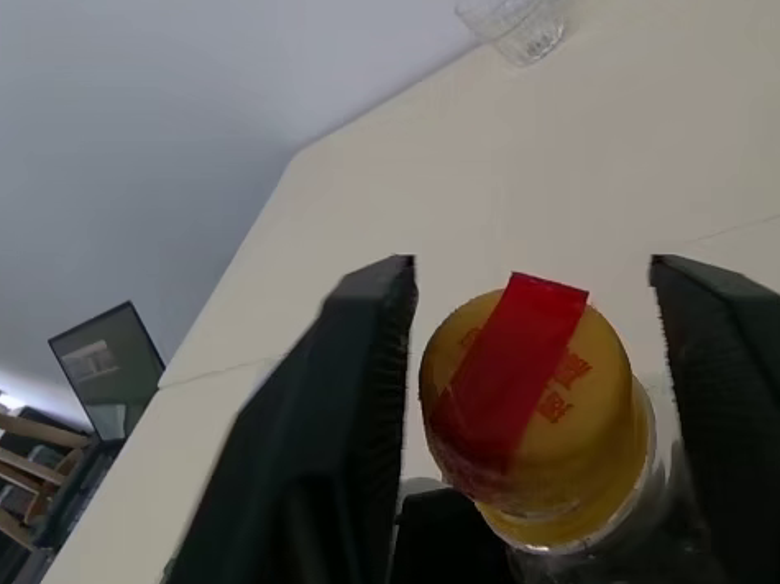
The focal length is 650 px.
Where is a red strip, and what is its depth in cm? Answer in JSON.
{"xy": [486, 406], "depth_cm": 7.7}
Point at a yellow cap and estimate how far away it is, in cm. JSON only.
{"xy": [578, 460], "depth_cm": 7.6}
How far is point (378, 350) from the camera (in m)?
0.08
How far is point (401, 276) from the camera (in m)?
0.10
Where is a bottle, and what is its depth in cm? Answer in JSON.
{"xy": [590, 507], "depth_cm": 8.2}
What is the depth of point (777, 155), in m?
0.31
